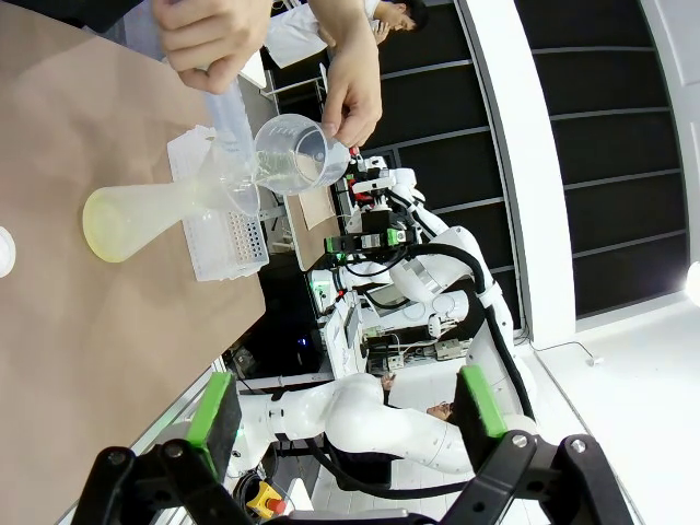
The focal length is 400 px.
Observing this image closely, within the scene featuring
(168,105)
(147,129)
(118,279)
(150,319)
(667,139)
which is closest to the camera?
(118,279)

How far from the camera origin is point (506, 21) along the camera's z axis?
392.0 centimetres

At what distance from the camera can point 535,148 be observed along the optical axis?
13.825ft

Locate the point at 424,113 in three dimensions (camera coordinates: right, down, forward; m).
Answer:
(0.958, -1.963, 4.641)

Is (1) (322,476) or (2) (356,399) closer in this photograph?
(2) (356,399)

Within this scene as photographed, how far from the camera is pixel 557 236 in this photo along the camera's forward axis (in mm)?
4356

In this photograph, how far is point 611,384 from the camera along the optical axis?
128.39 inches

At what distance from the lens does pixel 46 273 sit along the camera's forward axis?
355mm

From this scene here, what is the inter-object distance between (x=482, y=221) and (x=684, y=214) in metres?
3.074

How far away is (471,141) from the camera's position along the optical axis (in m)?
4.623

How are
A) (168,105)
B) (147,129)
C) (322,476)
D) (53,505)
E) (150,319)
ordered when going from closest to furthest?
(53,505)
(150,319)
(147,129)
(168,105)
(322,476)

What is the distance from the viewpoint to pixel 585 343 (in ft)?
13.563

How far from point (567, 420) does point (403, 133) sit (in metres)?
3.757

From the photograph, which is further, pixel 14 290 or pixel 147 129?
pixel 147 129

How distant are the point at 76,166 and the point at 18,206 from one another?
12.1 cm

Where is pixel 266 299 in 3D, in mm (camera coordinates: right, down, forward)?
(-439, 157, 2081)

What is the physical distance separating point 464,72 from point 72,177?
5.017m

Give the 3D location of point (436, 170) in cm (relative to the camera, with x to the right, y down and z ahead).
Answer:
(111.1, -125.2, 478.4)

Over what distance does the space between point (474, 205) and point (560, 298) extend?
1614mm

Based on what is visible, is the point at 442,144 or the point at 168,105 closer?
the point at 168,105

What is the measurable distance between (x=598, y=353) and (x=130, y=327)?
15.341 ft

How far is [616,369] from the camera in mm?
3449

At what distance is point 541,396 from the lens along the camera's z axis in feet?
11.498
